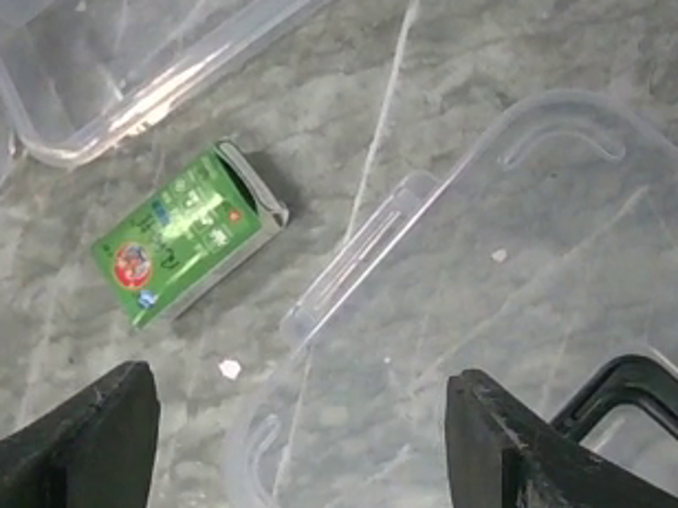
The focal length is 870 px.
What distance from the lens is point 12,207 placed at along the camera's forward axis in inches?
12.90

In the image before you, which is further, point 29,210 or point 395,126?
point 29,210

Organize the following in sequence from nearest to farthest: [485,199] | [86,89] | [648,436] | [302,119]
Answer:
[648,436]
[485,199]
[302,119]
[86,89]

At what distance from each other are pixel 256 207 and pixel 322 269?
0.097 ft

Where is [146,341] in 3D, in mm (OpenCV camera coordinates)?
(-68, 31, 304)

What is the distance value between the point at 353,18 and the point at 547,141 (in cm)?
7.6

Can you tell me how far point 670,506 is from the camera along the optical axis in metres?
0.085

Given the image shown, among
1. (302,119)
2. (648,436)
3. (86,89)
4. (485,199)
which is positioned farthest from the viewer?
(86,89)

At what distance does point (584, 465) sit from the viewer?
9.7 centimetres

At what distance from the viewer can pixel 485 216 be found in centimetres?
26.6

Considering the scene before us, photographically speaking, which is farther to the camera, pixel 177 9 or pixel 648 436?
pixel 177 9

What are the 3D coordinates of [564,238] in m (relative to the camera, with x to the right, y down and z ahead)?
(0.067, -0.004, 0.258)

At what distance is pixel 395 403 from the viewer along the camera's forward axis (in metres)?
0.272

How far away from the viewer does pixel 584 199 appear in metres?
0.257

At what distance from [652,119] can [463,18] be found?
0.216ft

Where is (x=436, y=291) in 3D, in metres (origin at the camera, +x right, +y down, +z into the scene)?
(0.030, 0.012, 0.270)

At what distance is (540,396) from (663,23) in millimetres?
115

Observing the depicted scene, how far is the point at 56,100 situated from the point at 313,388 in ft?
0.481

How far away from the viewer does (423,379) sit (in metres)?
0.270

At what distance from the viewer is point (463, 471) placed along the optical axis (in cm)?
13.1

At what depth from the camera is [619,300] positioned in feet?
0.825

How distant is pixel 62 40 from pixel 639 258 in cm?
21.9
